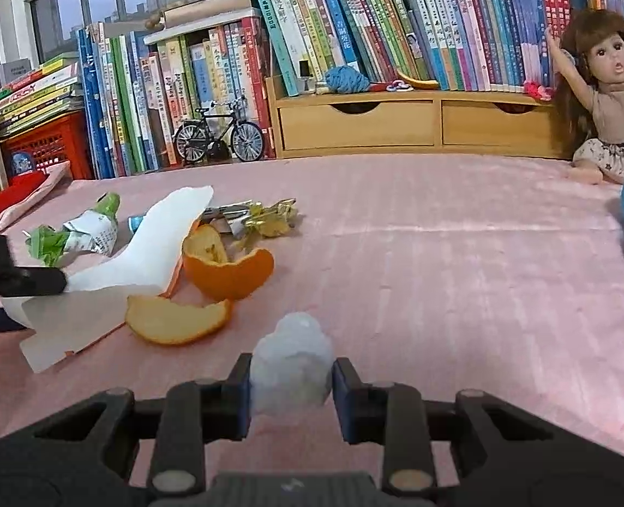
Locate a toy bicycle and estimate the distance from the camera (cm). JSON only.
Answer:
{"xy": [220, 135], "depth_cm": 66.6}

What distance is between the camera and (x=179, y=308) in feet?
0.816

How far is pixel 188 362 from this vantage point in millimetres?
218

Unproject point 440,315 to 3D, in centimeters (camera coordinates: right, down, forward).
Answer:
(7.7, 3.6, 23.4)

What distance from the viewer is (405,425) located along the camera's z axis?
0.241 feet

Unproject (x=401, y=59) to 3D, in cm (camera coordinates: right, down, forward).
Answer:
(14.6, -31.4, 59.6)

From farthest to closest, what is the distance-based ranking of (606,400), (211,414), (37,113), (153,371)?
1. (37,113)
2. (153,371)
3. (606,400)
4. (211,414)

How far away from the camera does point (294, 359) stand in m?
0.116

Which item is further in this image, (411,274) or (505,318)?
(411,274)

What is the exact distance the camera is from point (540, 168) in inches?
18.37

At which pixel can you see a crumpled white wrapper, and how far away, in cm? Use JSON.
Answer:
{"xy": [94, 233], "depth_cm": 33.8}

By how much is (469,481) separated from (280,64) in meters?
0.658

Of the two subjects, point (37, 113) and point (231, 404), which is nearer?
point (231, 404)

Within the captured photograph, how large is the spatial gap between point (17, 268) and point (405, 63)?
0.606 meters

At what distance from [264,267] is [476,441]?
225 millimetres

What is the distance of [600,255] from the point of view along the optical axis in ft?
0.884

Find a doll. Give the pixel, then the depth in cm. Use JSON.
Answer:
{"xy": [620, 100], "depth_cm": 38.4}

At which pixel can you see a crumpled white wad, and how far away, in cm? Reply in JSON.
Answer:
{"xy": [292, 362], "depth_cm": 11.6}

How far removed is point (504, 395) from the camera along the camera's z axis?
17.2 centimetres

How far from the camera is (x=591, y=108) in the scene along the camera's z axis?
42.6 cm

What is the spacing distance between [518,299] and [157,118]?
654mm
